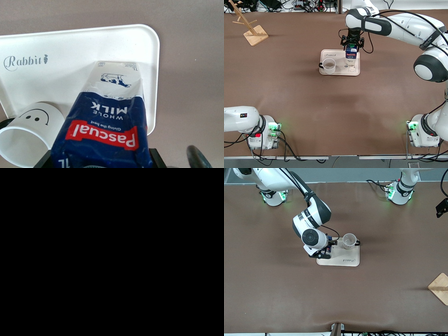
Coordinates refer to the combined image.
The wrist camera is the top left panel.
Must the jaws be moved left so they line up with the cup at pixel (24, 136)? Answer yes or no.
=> yes
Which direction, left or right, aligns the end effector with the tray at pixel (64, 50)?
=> left
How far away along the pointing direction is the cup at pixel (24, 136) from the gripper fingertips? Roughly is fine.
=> The cup at pixel (24, 136) is 13 cm ahead.
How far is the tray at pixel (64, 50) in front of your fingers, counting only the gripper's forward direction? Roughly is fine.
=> About 12 cm along the axis.
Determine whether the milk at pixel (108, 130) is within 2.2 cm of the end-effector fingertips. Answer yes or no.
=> no
